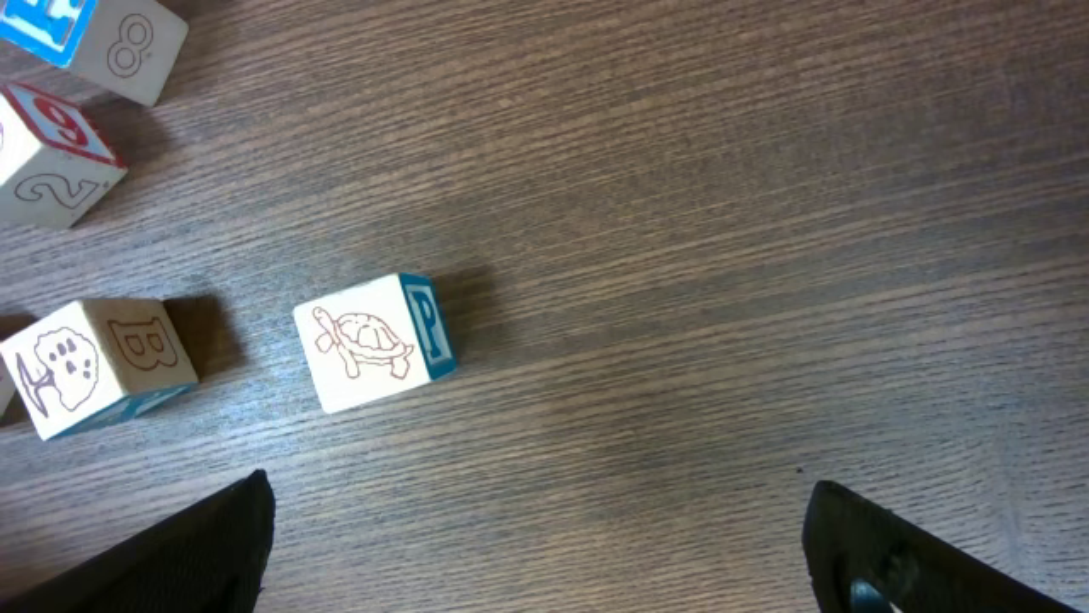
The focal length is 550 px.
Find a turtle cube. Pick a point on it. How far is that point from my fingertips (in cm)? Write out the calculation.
Where the fingertips would meet: pixel (538, 507), depth ≈ 9.5 cm
Turtle cube: pixel (371, 326), depth ≈ 14.2 cm
Ahead = object depth - fingertip depth = 14.2 - 9.5 = 4.7 cm
Right of the fingertips ≈ -4.3 cm
Down from the fingertips ≈ -2.9 cm
Straight-line distance = √(ahead² + right² + down²) = √(4.7² + (-4.3)² + (-2.9)²) = 7.0 cm
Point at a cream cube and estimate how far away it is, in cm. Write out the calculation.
Location: (62, 169)
Edge pixels: (63, 101), (63, 227)
Apparent size = 227 - 101 = 126 px
True size ≈ 3.9 cm
Depth = focal length · true size / apparent size = 550 · 3.9 / 126 = 17.0 cm
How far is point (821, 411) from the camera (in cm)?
16.1
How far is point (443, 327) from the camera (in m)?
0.165
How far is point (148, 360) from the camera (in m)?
0.161
